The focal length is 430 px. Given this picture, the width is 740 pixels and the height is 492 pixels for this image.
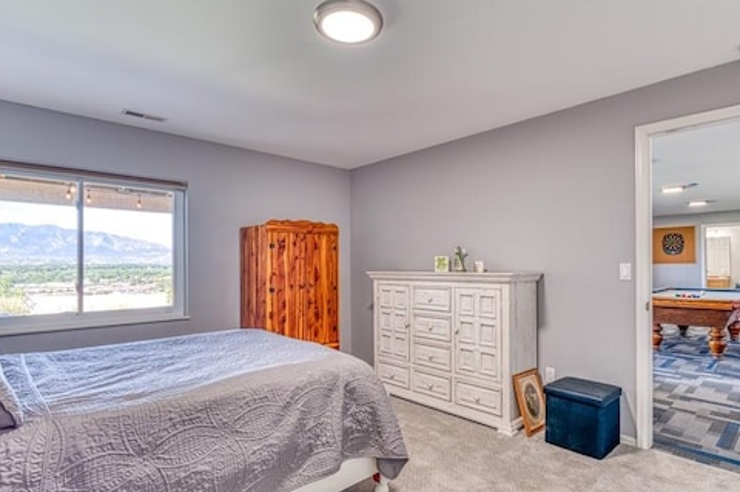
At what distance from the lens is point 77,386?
1.93 m

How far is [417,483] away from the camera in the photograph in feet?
7.87

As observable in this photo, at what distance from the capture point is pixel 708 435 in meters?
2.89

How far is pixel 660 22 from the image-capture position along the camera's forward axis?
205cm

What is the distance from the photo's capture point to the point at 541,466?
2550 millimetres

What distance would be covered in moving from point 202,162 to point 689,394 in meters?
5.01

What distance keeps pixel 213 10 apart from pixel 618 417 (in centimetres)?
338

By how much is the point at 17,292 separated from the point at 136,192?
1131 mm

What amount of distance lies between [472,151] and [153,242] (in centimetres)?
298

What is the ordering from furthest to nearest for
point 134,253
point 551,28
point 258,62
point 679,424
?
point 134,253
point 679,424
point 258,62
point 551,28

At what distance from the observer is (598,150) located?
305 centimetres

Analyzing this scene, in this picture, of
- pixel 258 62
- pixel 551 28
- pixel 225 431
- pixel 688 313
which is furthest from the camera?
pixel 688 313

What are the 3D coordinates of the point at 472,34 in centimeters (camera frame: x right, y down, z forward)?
(53, -106, 220)

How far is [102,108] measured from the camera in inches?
133

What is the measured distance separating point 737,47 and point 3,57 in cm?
403

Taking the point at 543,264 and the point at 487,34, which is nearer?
the point at 487,34

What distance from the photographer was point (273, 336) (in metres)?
3.01

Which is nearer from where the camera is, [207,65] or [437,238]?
[207,65]

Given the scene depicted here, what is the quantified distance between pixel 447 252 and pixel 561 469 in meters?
2.16

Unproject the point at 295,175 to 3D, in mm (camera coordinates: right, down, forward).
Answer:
(-798, -764, 4831)

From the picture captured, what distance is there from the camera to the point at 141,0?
2.01 metres

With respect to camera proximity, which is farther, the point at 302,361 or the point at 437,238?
the point at 437,238

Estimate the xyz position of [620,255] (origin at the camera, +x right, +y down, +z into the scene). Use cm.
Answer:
(175, 7, 291)
